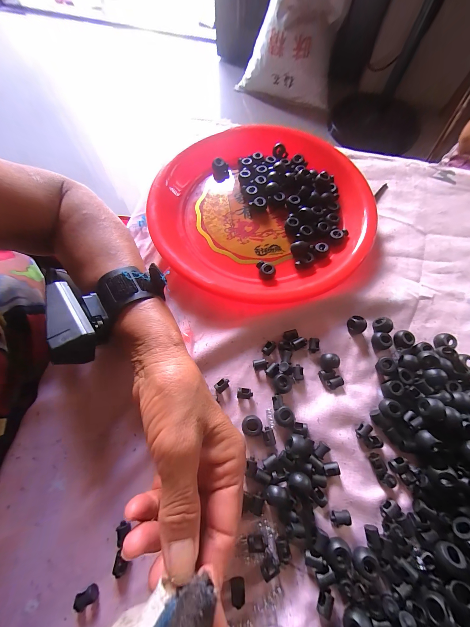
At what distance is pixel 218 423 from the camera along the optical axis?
162 mm

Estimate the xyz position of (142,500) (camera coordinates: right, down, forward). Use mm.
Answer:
(-59, 120, 156)

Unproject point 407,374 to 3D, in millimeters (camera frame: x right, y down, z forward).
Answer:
(162, 57, 227)

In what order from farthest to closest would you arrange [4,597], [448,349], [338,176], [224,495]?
[338,176], [448,349], [4,597], [224,495]

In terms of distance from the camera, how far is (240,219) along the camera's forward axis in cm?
30.1

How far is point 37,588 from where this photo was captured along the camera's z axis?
0.580 ft

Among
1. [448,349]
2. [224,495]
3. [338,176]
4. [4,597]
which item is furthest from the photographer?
[338,176]

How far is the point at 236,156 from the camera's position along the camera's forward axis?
0.324 meters

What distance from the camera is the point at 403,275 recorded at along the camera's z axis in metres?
0.274

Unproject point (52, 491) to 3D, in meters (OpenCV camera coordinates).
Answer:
(-0.149, 0.146, 0.198)

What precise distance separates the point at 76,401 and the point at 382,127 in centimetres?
157.9

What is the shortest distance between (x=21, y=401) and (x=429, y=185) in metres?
0.527

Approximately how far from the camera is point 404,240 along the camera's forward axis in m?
0.291

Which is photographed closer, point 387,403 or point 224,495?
point 224,495

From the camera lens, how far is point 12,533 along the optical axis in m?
0.186

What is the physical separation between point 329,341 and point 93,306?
221mm

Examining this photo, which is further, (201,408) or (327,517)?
(327,517)

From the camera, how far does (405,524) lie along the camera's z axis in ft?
0.617

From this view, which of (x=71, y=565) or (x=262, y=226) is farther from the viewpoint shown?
(x=262, y=226)

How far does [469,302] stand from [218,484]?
312 millimetres

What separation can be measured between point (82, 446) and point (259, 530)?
16.3cm

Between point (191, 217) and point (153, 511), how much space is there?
0.289 m

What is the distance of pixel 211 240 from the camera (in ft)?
0.953
